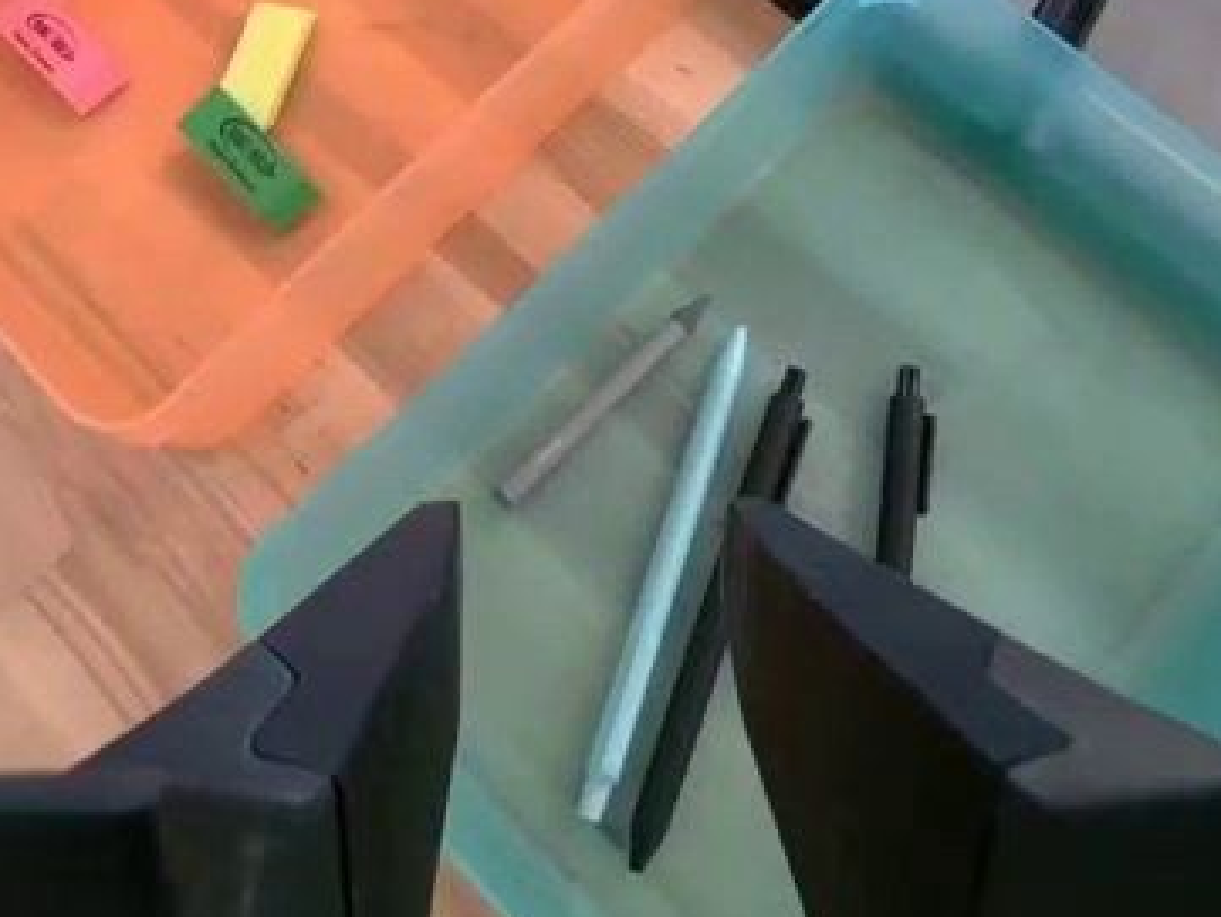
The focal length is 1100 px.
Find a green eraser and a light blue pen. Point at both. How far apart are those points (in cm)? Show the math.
Green eraser: pixel (235, 147), depth ≈ 34.9 cm
Light blue pen: pixel (664, 610), depth ≈ 31.0 cm
Difference across the image ≈ 19.1 cm
Depth difference = 34.9 - 31.0 = 3.9 cm
Straight-line distance = √(difference across the image² + depth difference²) = √(19.1² + 3.9²) = 19.5 cm
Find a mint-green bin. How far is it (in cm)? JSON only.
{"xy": [935, 204], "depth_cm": 34.6}
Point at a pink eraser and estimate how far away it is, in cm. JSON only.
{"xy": [32, 21], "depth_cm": 37.2}
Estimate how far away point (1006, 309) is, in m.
0.335
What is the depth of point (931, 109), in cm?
34.2
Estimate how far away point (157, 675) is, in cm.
31.6
